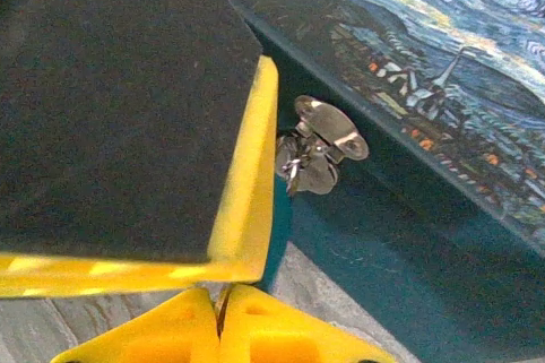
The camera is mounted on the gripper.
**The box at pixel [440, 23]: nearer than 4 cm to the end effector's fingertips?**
no

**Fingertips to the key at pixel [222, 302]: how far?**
Approximately 0.010 m.

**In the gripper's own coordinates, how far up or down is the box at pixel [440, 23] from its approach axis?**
Up: 0.050 m.

